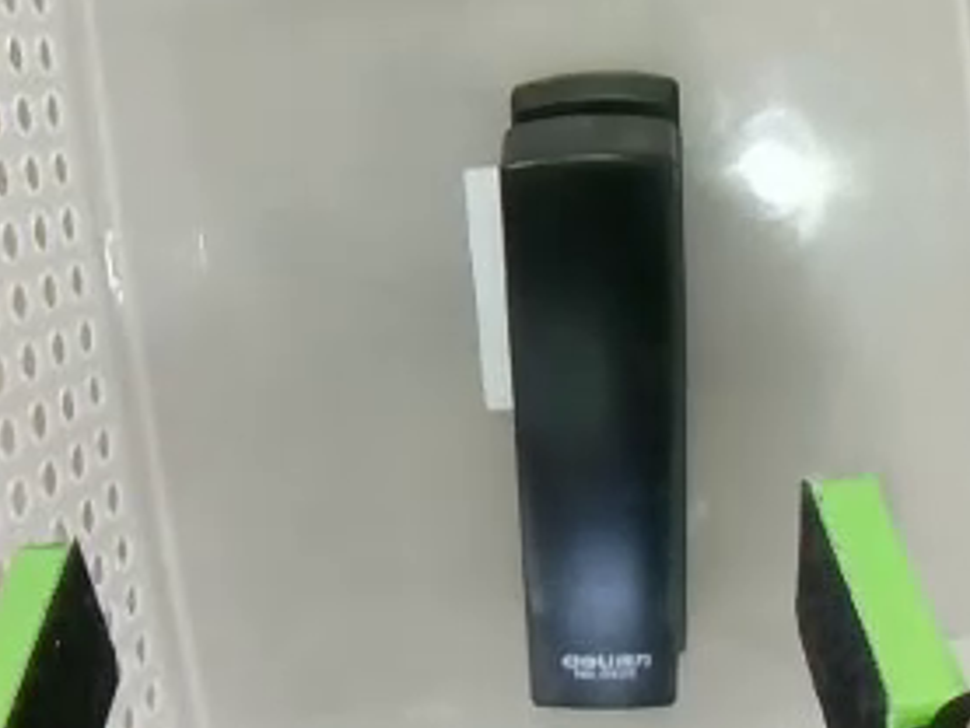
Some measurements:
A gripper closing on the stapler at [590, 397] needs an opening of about 28 millimetres.
